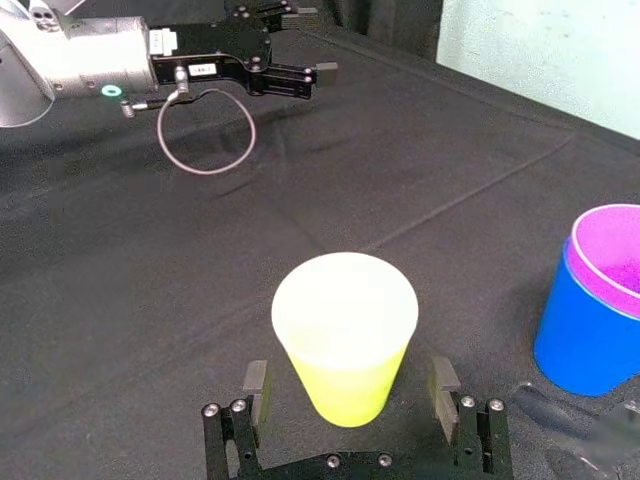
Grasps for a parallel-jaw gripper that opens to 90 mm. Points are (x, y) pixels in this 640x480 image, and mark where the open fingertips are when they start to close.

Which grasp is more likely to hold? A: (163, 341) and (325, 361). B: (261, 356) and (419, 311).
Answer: B

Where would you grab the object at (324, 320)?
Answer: [[259, 345], [434, 337]]

